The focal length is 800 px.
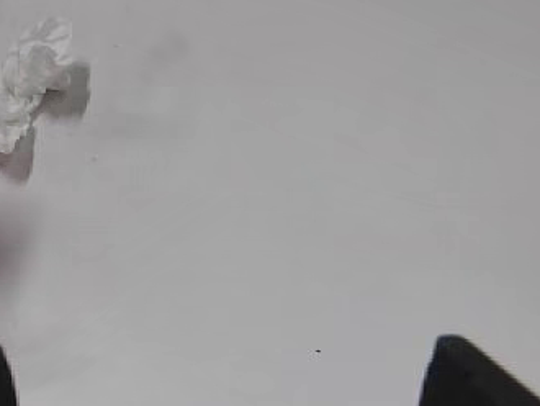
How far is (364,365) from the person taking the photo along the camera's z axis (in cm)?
36.1

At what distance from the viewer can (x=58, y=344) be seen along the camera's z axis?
353 millimetres

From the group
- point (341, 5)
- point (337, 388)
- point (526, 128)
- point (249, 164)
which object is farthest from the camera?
point (341, 5)

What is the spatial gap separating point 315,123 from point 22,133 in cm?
16.4

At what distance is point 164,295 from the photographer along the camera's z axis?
376 mm

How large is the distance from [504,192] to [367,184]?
0.075 metres

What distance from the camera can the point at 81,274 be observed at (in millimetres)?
379

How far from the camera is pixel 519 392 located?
10.1 cm

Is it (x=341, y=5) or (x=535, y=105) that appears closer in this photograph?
(x=535, y=105)

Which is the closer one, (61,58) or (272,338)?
(272,338)

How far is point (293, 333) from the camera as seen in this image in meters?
0.370

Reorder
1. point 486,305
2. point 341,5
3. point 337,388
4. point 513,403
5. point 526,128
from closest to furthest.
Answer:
1. point 513,403
2. point 337,388
3. point 486,305
4. point 526,128
5. point 341,5

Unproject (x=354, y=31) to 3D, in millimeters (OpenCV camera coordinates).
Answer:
(54, -111, 531)

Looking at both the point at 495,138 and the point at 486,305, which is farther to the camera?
the point at 495,138

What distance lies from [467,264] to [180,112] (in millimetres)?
180

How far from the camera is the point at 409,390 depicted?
0.356m

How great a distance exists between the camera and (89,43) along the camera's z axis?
496 millimetres

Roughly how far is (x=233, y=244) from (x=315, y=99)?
0.124 meters

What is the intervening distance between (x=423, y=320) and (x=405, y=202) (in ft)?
0.247

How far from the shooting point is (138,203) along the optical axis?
41.3cm

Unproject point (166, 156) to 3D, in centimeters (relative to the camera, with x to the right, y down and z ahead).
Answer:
(-5.7, -2.5, 43.8)

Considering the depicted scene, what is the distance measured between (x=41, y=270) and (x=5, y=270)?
0.017 m

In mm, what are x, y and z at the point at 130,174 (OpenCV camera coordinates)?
(-75, -15, 426)
